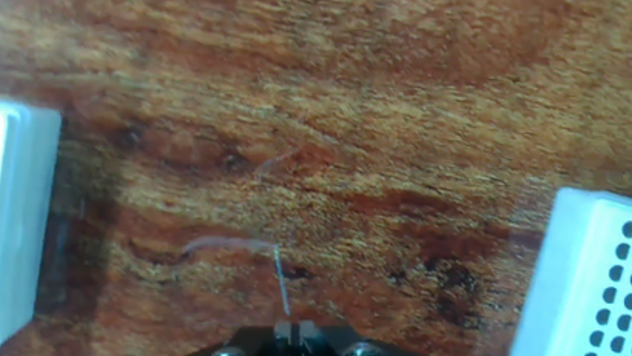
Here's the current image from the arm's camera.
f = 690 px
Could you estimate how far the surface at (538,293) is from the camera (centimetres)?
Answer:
37.1 centimetres
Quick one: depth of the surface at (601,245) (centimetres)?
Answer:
32.6 centimetres
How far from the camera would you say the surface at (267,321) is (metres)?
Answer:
0.384 metres
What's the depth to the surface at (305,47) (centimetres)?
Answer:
37.2 centimetres
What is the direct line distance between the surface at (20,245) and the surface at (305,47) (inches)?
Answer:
7.0 inches
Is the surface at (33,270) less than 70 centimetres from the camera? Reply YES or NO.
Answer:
YES
